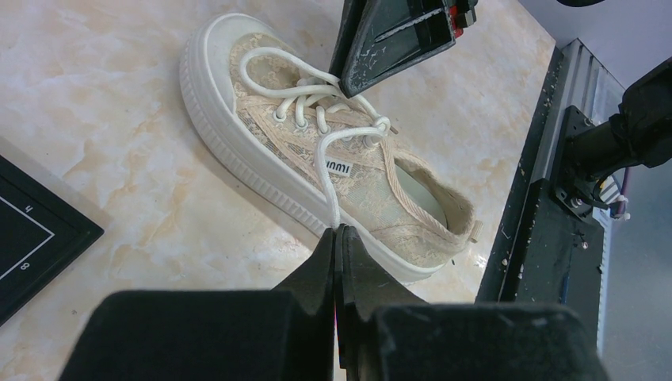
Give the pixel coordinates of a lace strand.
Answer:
(323, 171)

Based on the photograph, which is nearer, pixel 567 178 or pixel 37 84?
pixel 37 84

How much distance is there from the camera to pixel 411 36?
22.6 cm

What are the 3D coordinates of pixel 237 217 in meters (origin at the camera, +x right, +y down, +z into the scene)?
(-0.074, 0.019, 0.242)

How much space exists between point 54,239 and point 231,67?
0.456ft

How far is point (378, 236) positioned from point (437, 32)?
0.463 feet

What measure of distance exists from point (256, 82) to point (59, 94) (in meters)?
0.124

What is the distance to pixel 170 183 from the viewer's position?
9.01 inches

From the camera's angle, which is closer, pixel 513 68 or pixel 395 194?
pixel 395 194

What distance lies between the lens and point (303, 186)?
0.226 meters

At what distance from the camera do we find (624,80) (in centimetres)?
65.5

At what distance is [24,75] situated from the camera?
0.693 feet

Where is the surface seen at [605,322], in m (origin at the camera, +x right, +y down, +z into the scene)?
(0.298, 0.149, 0.383)

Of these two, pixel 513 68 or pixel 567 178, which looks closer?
pixel 567 178

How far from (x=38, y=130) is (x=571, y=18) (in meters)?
0.794

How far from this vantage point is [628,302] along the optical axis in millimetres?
417

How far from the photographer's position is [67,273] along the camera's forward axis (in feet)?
0.617

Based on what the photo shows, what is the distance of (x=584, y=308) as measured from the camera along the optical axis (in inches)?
14.68
